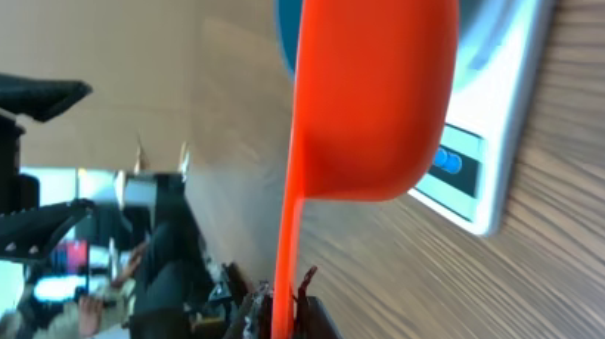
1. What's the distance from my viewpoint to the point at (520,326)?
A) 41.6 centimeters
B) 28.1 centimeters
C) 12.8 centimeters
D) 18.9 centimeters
B) 28.1 centimeters
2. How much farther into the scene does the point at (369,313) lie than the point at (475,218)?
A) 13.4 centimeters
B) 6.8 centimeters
A) 13.4 centimeters
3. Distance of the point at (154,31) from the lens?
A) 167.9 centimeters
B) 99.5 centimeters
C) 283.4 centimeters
B) 99.5 centimeters
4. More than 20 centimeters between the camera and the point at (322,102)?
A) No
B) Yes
A) No
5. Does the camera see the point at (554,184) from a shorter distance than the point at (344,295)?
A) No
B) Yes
B) Yes
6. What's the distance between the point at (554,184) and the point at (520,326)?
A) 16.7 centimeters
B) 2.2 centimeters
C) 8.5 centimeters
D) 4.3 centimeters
C) 8.5 centimeters
